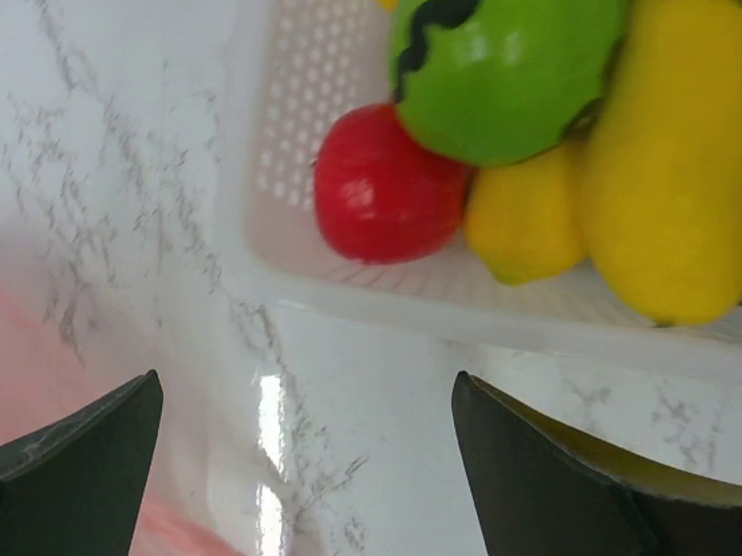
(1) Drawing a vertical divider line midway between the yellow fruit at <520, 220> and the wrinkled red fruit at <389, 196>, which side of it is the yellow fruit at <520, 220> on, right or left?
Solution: right
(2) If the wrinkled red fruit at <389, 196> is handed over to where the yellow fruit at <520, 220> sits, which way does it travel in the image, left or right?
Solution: right
